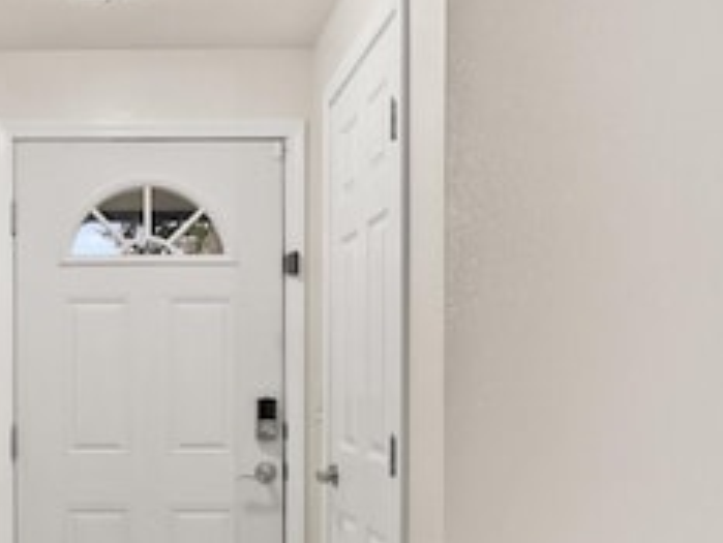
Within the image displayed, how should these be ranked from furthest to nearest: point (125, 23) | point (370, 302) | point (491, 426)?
1. point (125, 23)
2. point (370, 302)
3. point (491, 426)

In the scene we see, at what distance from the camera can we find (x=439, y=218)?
7.07ft

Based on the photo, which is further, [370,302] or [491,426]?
[370,302]

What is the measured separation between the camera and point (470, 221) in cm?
212

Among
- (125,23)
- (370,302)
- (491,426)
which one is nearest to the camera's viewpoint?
(491,426)

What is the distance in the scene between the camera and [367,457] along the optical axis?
2.74 meters

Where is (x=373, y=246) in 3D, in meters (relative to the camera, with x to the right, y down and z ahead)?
(0.02, -0.06, 2.75)

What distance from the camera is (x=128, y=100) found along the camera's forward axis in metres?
3.56

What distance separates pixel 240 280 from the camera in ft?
11.8

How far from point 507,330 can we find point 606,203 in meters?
0.30

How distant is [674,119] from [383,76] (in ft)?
2.32

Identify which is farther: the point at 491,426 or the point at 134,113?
the point at 134,113

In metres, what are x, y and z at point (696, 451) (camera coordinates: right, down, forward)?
(0.61, 0.35, 2.17)

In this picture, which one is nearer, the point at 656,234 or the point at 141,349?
the point at 656,234

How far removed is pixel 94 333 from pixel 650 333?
1929mm

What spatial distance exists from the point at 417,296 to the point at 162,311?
57.4 inches

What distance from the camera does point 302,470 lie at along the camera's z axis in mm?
3519

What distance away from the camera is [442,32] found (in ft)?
7.13

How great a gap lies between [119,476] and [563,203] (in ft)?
6.27

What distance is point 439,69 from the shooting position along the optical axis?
2196 millimetres

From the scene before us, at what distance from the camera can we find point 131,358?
3501 mm

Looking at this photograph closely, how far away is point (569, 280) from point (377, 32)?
0.88 metres

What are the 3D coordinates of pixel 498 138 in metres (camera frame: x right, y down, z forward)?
(0.24, -0.24, 2.14)
